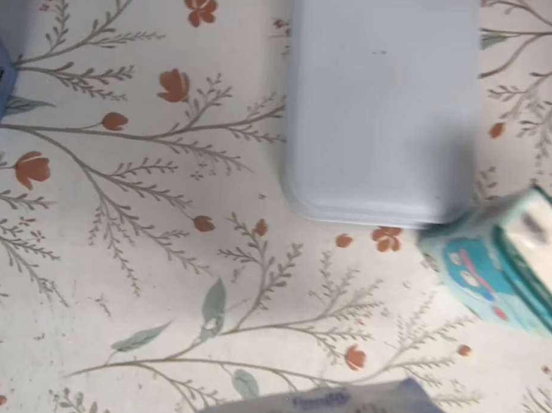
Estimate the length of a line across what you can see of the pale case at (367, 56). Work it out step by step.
Real span ~ 8.9 cm
Edge pixels: (290, 53), (478, 62)
Apparent span = sqrt((478 - 290)**2 + (62 - 53)**2) = 188 px
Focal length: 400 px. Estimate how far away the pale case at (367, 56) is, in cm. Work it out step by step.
Distance = focal length * real span / apparent span = 400 * 8.9 / 188 = 18.9 cm
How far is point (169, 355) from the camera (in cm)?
19.0
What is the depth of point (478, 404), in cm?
20.9
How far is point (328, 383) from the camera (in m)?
0.199
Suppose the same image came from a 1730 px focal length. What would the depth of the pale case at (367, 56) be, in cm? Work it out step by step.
Distance = focal length * real span / apparent span = 1730 * 8.9 / 188 = 81.9 cm
